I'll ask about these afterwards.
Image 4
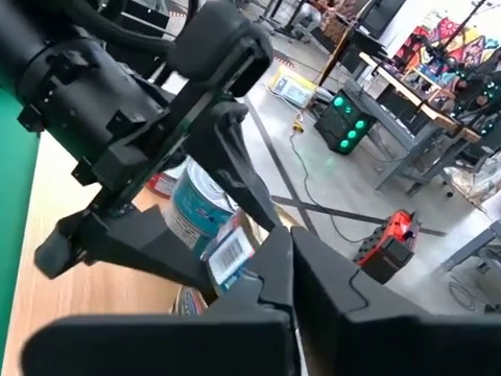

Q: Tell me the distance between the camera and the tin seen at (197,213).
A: The tin seen at (197,213) sits about 0.29 metres away.
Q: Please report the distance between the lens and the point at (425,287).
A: That's 2.24 metres.
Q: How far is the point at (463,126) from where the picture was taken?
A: Estimated at 2.91 metres.
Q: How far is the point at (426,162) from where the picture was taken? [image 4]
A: Around 3.35 metres.
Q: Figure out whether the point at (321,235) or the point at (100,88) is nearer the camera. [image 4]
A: The point at (100,88), I think.
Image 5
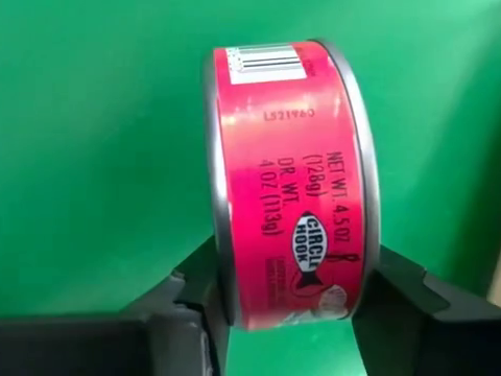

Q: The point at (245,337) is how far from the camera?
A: It's about 0.17 metres away.
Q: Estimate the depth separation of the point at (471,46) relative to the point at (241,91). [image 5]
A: 0.20 metres, approximately.
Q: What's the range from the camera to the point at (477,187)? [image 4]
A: That's 4.07 metres.
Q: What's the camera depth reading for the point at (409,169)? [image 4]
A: I'd estimate 3.25 metres.
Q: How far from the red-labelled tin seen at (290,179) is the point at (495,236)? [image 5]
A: The distance is about 0.32 metres.
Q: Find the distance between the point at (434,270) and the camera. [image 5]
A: Roughly 0.26 metres.
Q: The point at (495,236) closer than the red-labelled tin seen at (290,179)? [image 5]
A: no
